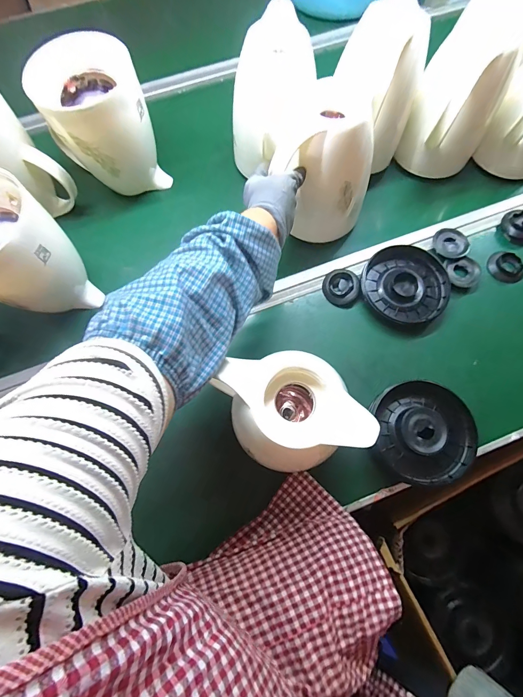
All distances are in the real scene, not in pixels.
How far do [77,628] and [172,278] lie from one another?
0.780 ft

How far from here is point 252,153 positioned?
1.853 feet

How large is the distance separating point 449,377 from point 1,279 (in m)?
0.646

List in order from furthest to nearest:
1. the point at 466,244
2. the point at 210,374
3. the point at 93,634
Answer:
the point at 466,244 > the point at 210,374 > the point at 93,634

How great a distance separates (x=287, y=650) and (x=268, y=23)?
770mm

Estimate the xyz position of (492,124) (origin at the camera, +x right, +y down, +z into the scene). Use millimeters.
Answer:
(382, -370, 537)

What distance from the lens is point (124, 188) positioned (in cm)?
57.9

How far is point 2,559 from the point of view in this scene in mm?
137

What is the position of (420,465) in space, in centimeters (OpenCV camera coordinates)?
(21.8, 16.0, 44.6)

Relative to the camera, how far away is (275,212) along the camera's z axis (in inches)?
15.56

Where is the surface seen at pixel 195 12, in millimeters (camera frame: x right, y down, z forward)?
(-156, -797, 771)

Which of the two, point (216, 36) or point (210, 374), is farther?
point (216, 36)

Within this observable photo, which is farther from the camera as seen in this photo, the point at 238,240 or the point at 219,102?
the point at 219,102

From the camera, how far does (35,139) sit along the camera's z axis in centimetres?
58.6

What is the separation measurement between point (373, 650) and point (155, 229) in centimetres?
71.9

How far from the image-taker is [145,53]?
78.6 cm

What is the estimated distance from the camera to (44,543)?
0.499ft

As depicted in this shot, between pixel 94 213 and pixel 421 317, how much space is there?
1.992ft

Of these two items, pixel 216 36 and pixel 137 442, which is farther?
pixel 216 36

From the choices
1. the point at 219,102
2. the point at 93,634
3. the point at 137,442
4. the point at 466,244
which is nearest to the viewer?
the point at 93,634

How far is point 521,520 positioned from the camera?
0.543 meters

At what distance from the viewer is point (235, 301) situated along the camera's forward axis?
0.337 m

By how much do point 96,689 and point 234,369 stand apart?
0.773 feet
